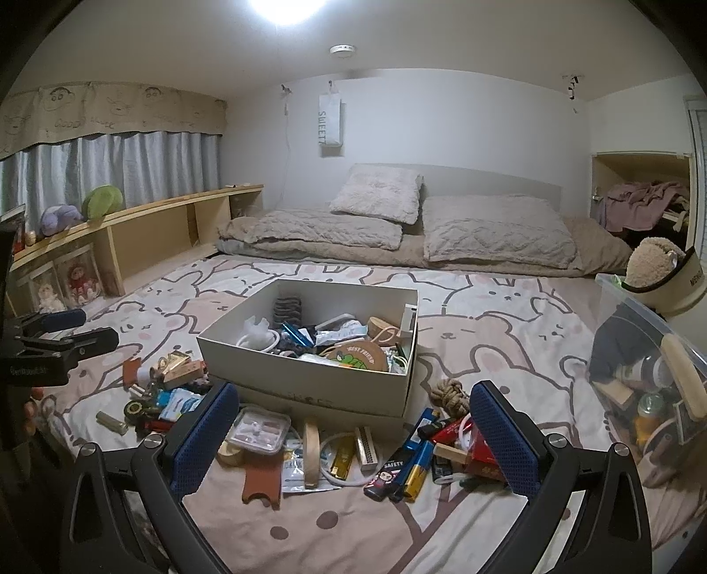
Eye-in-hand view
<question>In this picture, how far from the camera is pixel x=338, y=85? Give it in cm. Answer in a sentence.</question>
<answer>In camera coordinates, pixel x=338, y=85 has a depth of 111.3 centimetres.</answer>
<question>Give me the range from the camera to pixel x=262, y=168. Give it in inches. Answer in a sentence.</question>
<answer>The z-distance from the camera to pixel x=262, y=168 is 55.7 inches.</answer>
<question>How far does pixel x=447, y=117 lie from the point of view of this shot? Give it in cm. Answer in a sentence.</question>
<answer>Pixel x=447, y=117 lies at roughly 108.8 centimetres from the camera.</answer>
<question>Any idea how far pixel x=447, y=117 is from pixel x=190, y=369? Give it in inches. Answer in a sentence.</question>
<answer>A straight line from pixel x=447, y=117 to pixel x=190, y=369 would be 57.8 inches long.</answer>
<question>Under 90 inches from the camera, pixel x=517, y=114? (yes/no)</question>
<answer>Yes</answer>
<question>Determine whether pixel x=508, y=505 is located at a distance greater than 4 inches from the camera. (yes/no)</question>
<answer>Yes</answer>
